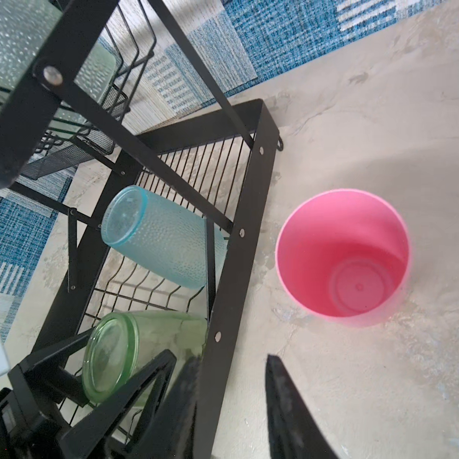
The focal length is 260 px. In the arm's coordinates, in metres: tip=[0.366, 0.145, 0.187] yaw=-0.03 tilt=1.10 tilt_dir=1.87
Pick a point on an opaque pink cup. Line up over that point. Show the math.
Opaque pink cup: pixel (342, 247)
Going straight down, the gripper lands at: (337, 382)
Error right in the image ≈ 0.032 m
Error up in the image ≈ 0.099 m
Image right, in the arm's axes = (cos(yaw), sin(yaw)) = (cos(-0.03), sin(-0.03)) = (1.000, -0.030)
Image up, in the arm's axes = (-sin(yaw), cos(yaw)) = (0.030, 1.000)
Move = error right * image right + error up * image up = 0.032 * (1.000, -0.030) + 0.099 * (0.030, 1.000) = (0.035, 0.098) m
Target = tip + move = (0.366, 0.145) + (0.035, 0.098) = (0.401, 0.243) m
Length of the move = sqrt(0.035^2 + 0.098^2) = 0.104 m
Lined up before the move (within 0.02 m)? 0.104 >= 0.02, so no
